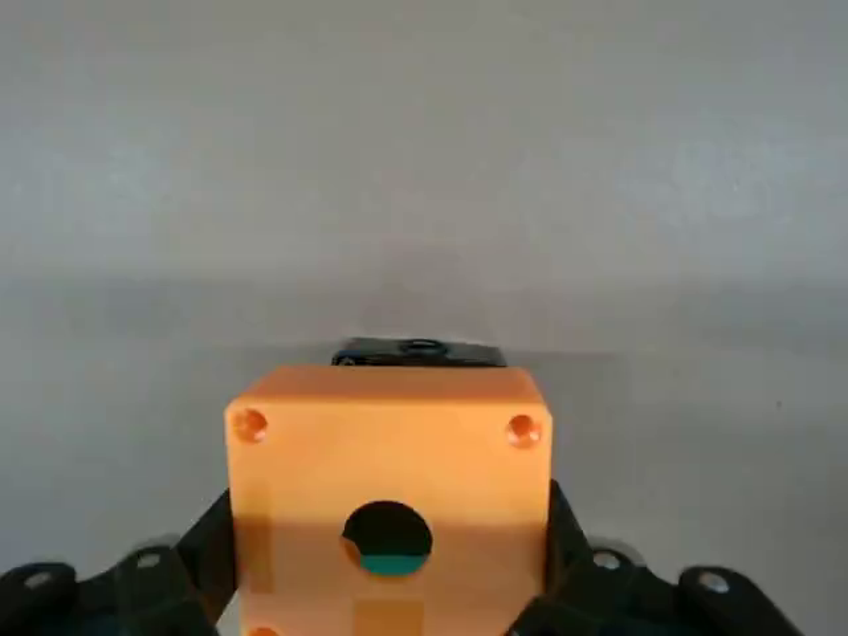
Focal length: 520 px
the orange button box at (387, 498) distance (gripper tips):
3.8cm.
